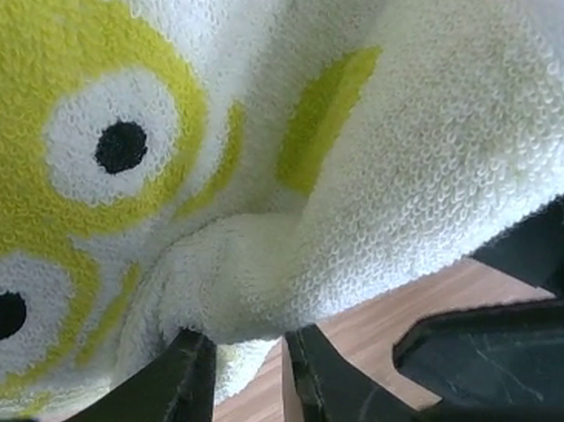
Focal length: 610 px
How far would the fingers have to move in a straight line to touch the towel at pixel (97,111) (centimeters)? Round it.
7cm
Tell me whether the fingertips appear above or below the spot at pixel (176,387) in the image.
above
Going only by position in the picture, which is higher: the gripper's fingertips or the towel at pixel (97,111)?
the towel at pixel (97,111)
